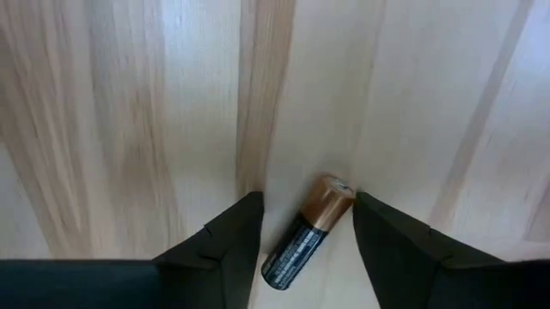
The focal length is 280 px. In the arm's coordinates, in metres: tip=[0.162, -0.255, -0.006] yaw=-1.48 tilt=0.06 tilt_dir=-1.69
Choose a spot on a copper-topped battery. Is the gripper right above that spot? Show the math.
Copper-topped battery: pixel (307, 233)
Where the gripper would land: (303, 205)
Error right in the picture ≈ 0.000 m
Error up in the picture ≈ -0.006 m
Picture right, in the arm's axes = (cos(yaw), sin(yaw)) = (cos(-1.48), sin(-1.48)) = (0.091, -0.996)
Picture up, in the arm's axes = (-sin(yaw), cos(yaw)) = (0.996, 0.091)
Move = error right × picture right + error up × picture up = 0.000 × (0.091, -0.996) + (-0.006) × (0.996, 0.091) = (-0.006, -0.001) m
Goal = tip + move = (0.162, -0.255) + (-0.006, -0.001) = (0.156, -0.256) m
Distance to move = √((-0.006)² + (-0.001)²) = 0.006 m
Lined up (within 0.02 m)? 0.006 < 0.02, so yes
